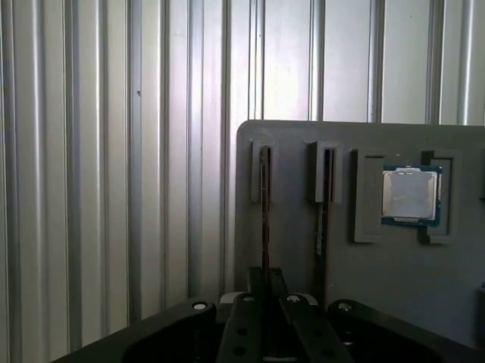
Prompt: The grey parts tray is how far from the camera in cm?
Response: 19.4 centimeters

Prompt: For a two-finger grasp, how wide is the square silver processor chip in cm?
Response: 3.3 centimeters

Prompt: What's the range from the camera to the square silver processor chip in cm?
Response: 18.2 centimeters

